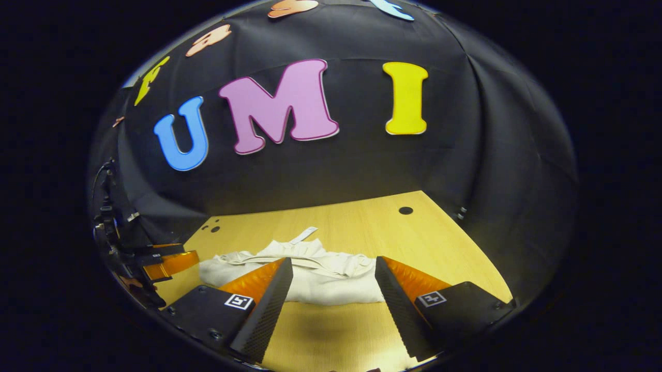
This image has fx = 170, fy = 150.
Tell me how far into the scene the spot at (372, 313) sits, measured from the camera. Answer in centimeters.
23.9 centimeters.
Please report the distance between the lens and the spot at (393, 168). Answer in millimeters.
559 millimeters.
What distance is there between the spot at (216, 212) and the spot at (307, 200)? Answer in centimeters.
47.8 centimeters.
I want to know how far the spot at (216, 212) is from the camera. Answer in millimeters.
671 millimeters.
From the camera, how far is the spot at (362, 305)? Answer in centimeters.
26.3 centimeters.
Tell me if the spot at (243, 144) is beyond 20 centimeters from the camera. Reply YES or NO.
YES.
